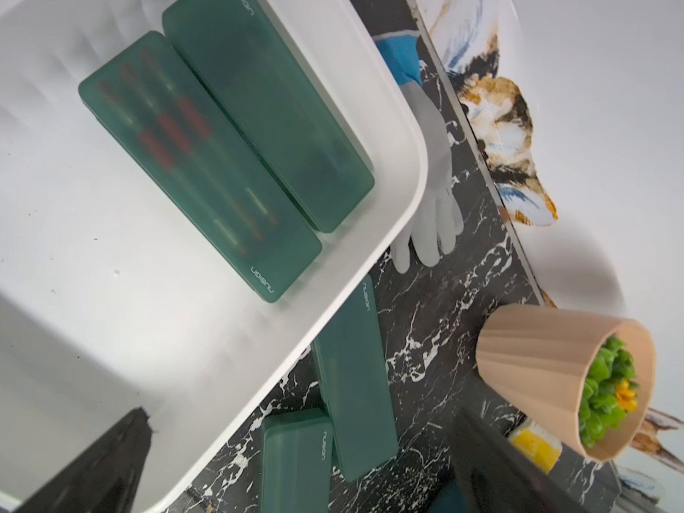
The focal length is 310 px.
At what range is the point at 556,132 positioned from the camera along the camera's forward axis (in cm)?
35.8

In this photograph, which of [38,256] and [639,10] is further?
[639,10]

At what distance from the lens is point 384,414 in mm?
333

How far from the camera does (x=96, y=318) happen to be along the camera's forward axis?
21.8 centimetres

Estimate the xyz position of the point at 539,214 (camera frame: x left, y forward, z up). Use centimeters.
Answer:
(-25.0, 43.6, 5.2)

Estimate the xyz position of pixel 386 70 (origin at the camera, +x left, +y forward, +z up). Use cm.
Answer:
(-3.2, 23.9, 13.3)

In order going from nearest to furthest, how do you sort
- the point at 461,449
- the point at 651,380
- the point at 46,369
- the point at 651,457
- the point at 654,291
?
the point at 461,449 < the point at 46,369 < the point at 651,380 < the point at 654,291 < the point at 651,457

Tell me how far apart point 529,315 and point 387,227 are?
0.779 ft

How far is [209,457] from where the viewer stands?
0.203 metres

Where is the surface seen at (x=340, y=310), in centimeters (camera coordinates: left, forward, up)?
(0.4, 29.6, -4.7)

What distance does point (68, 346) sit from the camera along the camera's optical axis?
0.211 metres

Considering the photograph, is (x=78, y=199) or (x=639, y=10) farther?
(x=639, y=10)

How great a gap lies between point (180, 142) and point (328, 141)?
11.8 centimetres

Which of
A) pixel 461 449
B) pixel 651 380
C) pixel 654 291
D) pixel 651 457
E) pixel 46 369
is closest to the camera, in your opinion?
pixel 461 449

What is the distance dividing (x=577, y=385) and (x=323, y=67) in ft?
1.146

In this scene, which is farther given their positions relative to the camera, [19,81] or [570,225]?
[570,225]

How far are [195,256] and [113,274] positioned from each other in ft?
0.203

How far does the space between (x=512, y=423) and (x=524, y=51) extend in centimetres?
44.7

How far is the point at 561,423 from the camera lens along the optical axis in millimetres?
326

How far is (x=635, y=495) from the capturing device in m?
0.700

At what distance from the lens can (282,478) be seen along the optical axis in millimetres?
285

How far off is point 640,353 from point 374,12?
0.426 m

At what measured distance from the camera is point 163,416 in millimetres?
246
